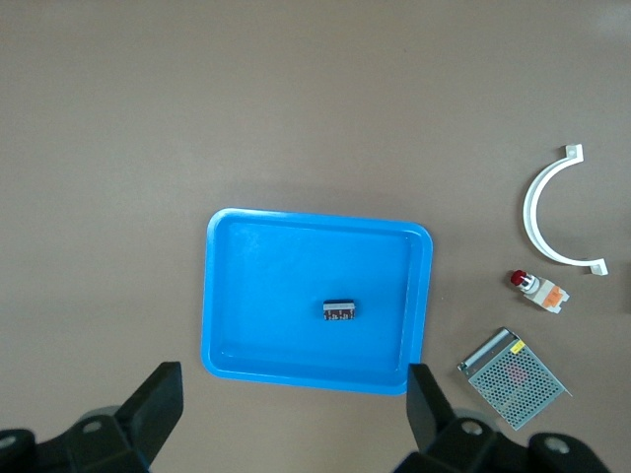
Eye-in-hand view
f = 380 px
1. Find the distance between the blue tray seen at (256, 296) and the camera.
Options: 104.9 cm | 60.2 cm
60.2 cm
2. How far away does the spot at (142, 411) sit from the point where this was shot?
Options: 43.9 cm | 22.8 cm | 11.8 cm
11.8 cm
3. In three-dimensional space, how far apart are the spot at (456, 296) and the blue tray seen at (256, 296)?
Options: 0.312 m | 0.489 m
0.312 m
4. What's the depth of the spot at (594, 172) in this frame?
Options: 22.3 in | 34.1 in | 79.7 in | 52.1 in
22.3 in
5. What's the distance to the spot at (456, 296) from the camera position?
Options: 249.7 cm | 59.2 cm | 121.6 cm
59.2 cm
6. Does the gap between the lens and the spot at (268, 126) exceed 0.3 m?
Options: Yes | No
Yes
